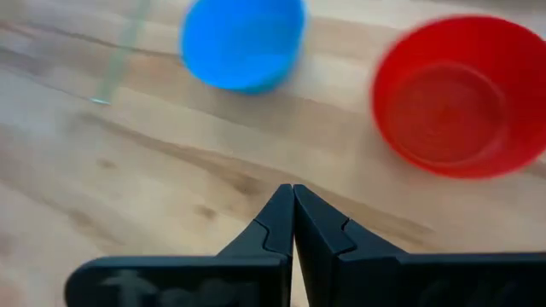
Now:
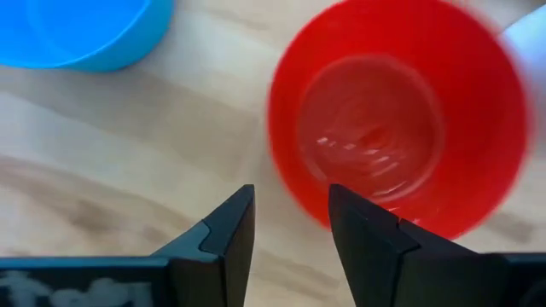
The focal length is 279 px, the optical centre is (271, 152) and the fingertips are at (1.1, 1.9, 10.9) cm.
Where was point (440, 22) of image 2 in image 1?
[493, 32]
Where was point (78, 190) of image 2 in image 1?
[239, 168]
